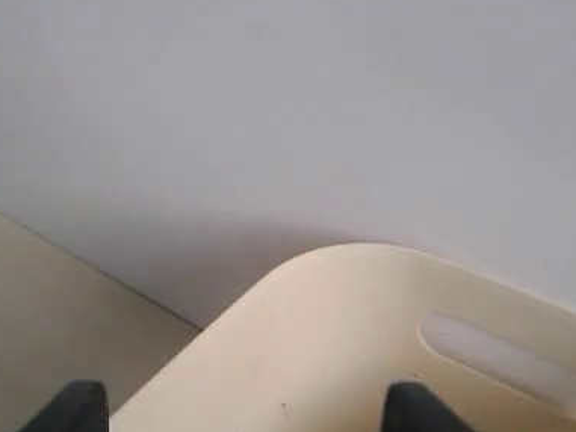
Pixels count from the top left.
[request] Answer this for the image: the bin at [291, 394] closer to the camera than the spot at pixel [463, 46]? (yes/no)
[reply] no
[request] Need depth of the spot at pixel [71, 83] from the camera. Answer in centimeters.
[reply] approximately 40.0 cm
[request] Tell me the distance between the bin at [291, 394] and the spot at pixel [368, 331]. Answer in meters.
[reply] approximately 0.046 m
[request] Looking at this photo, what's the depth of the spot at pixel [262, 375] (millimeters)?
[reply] approximately 316 mm
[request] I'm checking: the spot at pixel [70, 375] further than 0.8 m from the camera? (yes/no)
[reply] no
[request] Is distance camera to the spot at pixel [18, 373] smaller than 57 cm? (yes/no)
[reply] yes
